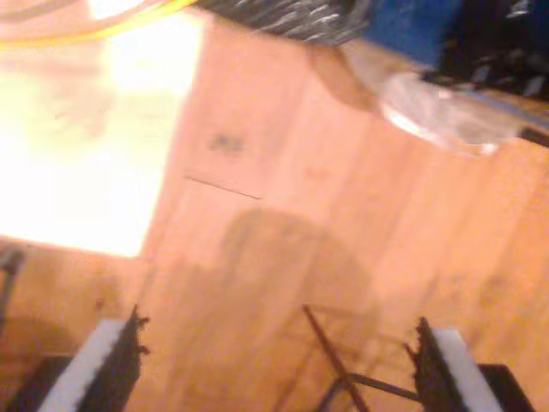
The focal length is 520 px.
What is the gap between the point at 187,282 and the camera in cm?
44.2

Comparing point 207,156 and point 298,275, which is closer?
point 207,156

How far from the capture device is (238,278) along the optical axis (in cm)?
45.6

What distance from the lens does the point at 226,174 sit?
1.355 ft

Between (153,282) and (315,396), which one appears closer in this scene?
(153,282)

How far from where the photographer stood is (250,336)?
0.485 meters

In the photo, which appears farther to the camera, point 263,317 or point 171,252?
point 263,317

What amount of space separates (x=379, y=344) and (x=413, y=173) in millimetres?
187

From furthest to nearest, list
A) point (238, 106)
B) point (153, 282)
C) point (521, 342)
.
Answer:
1. point (521, 342)
2. point (153, 282)
3. point (238, 106)

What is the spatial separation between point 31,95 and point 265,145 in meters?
0.182

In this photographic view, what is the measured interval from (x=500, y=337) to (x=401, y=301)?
0.154 meters

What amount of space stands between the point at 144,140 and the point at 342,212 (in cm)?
21.1

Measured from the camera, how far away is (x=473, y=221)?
20.13 inches

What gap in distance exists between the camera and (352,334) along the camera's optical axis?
1.710ft

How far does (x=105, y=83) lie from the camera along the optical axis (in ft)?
0.932

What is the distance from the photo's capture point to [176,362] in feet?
1.551

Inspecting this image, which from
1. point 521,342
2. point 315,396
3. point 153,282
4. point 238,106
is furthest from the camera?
point 521,342

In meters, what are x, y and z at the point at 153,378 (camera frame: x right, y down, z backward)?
(-0.114, 0.157, -0.473)

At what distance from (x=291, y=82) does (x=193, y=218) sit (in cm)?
13.1

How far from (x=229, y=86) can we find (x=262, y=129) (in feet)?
0.146

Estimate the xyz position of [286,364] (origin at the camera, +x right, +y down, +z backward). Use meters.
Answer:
(0.006, 0.157, -0.512)

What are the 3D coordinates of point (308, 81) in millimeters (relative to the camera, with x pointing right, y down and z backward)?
(21, -93, -398)

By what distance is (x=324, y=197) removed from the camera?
449 mm
